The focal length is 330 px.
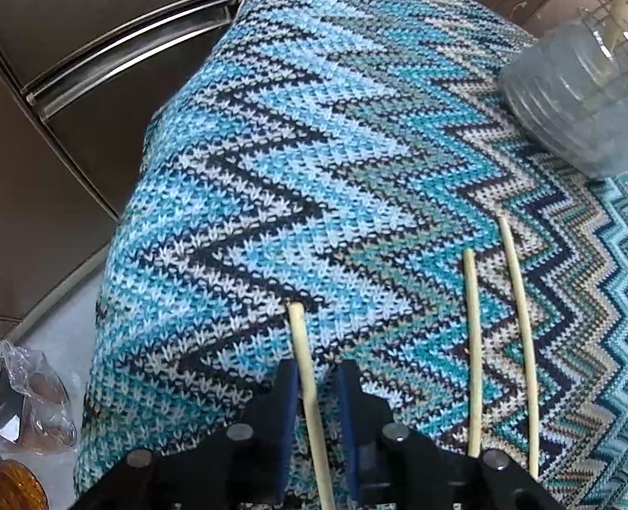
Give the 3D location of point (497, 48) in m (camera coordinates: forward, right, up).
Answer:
(0.212, 0.156, 0.183)

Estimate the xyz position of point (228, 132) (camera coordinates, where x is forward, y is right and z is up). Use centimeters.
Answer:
(13.6, -3.8, 5.5)

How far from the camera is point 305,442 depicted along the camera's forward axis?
11.3 cm

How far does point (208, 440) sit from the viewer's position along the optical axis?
0.074 metres

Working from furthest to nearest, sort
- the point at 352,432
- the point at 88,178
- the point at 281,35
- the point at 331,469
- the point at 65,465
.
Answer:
the point at 65,465 > the point at 88,178 > the point at 281,35 > the point at 331,469 > the point at 352,432

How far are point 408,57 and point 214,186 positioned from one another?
0.487 ft

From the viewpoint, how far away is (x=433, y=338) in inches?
5.34

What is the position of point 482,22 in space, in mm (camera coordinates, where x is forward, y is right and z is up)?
(218, 151, 217)

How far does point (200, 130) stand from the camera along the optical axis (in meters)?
0.134

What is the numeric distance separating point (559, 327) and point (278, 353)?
16.6 centimetres

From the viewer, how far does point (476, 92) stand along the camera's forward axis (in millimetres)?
185

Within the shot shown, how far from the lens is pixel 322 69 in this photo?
0.519 ft

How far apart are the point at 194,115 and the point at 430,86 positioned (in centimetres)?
13.8

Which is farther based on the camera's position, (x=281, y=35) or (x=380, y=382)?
(x=281, y=35)

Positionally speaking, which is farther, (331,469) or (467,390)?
(467,390)

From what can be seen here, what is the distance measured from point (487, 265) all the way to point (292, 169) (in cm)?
10.6

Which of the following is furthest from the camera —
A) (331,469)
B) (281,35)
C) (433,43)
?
(433,43)

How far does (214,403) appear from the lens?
11.0cm

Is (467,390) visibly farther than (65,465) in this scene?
No

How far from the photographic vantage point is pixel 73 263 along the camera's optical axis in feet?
1.348

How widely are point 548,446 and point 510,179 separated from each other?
16.5 centimetres

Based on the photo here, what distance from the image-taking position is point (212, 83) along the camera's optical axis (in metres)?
0.143

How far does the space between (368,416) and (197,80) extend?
16.8cm
